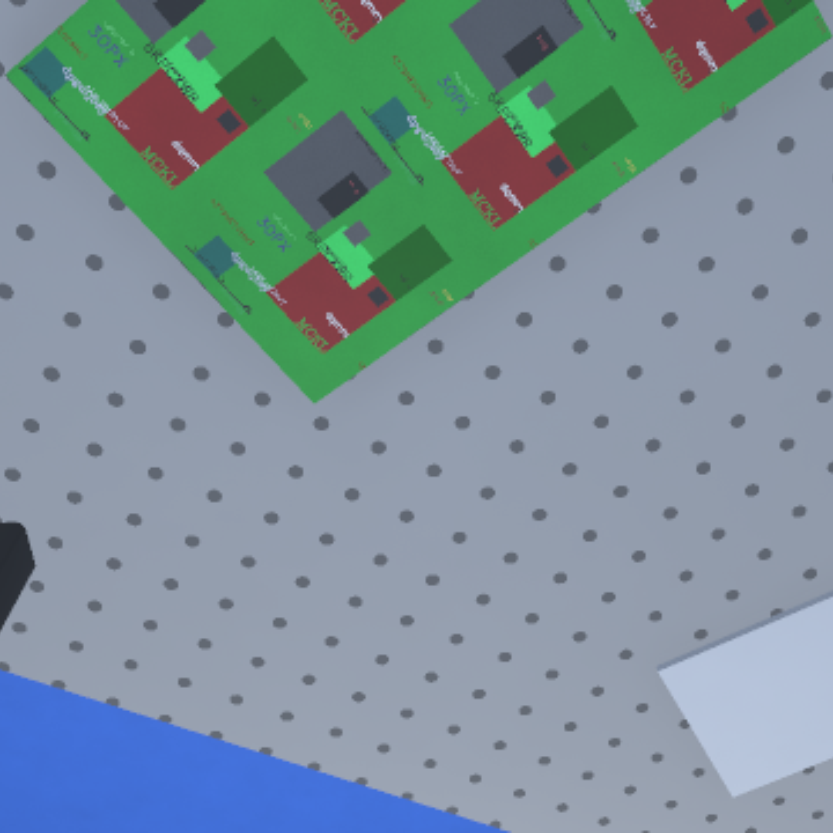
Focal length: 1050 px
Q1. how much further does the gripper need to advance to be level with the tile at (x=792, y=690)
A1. Roughly 21 cm.

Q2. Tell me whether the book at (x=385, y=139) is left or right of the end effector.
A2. Confirmed: left.

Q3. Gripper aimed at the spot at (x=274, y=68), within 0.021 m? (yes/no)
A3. No

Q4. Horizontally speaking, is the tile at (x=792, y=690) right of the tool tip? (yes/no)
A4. Yes

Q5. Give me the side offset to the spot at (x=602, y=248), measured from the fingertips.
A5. Probably 5 cm to the right.

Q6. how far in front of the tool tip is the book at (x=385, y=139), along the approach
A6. 20 cm from the fingertips.

